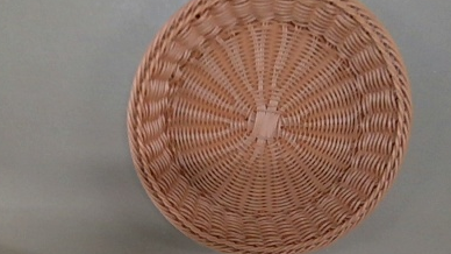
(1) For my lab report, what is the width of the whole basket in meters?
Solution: About 0.292 metres
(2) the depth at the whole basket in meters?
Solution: About 0.505 metres
